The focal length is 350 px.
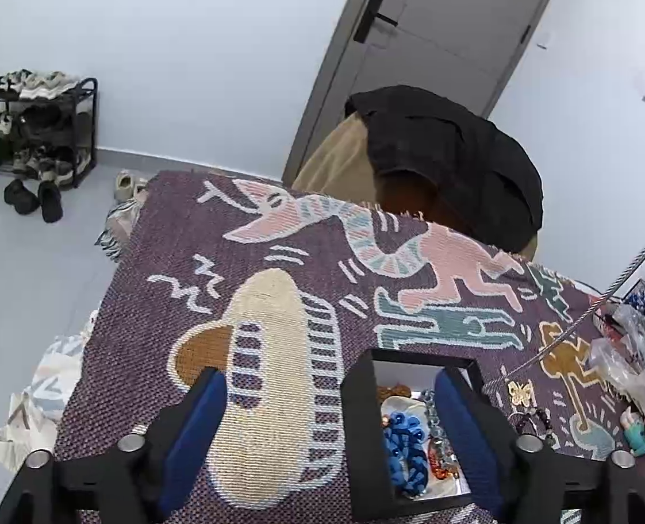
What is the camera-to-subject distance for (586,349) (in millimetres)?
450

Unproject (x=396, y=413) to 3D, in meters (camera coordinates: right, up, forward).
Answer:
(0.056, -0.114, 0.246)

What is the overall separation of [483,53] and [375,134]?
1.301m

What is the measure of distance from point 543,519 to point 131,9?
1771 mm

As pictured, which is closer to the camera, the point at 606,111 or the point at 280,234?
the point at 280,234

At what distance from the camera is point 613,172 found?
0.879 metres

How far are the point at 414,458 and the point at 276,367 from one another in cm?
12.9

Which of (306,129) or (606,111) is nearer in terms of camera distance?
(606,111)

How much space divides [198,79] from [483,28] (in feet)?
4.386

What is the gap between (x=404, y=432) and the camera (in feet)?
0.768

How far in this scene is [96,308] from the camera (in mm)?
1028

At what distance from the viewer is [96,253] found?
118.2cm

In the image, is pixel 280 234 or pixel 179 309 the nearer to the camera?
pixel 179 309

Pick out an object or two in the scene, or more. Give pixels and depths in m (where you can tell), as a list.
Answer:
- black jacket (446, 154): 0.626 m
- patterned purple tablecloth (234, 235): 0.374 m
- dark bead bracelet (536, 422)
- black jewelry box (363, 430): 0.219 m
- silver chain (442, 453)
- plastic bag (642, 367)

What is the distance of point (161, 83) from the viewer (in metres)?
1.350

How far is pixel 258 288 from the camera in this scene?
0.330m

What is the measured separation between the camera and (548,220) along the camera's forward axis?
1.163 m

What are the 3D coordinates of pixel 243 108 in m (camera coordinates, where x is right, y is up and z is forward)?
(-0.366, 0.714, 1.505)
